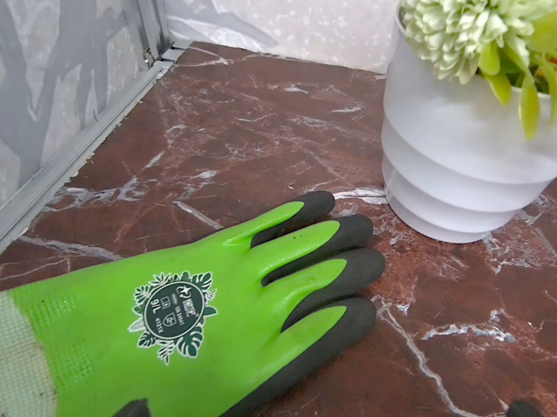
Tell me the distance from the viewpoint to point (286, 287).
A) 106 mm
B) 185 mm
B
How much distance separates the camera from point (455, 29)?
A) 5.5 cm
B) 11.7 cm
B
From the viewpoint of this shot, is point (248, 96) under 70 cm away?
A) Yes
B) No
A
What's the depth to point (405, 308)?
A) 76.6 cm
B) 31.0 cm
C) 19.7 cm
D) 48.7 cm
C
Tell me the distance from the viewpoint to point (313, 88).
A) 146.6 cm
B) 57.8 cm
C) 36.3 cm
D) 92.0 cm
C
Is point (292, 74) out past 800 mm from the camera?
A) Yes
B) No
B
